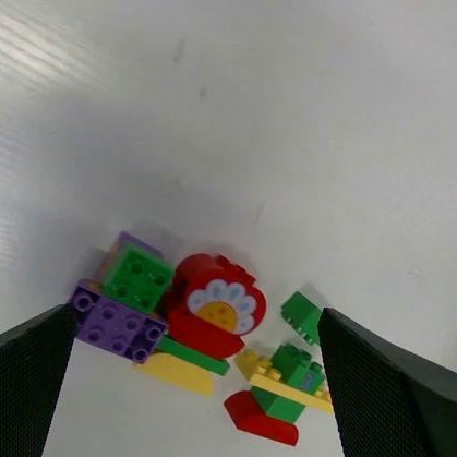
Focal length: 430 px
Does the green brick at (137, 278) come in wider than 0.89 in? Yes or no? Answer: yes
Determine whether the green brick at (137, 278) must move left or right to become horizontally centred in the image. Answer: right
